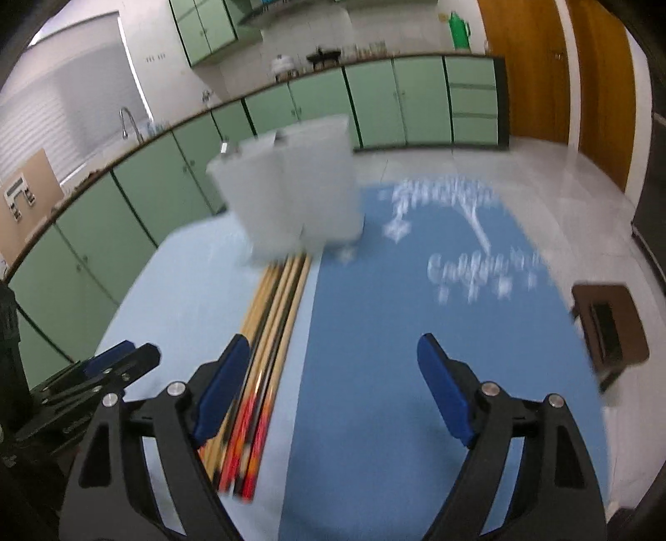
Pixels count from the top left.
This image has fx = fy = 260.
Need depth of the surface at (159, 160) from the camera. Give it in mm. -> Its depth is about 1165 millimeters.
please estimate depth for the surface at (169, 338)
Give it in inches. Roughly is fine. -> That's 9 inches.
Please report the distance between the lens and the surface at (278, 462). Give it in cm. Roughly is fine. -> Around 13 centimeters.
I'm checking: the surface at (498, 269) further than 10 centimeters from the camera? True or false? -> True
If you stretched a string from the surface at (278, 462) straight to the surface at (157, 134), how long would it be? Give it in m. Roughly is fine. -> The distance is about 1.73 meters.
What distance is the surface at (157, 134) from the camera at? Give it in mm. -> Looks like 1112 millimeters.
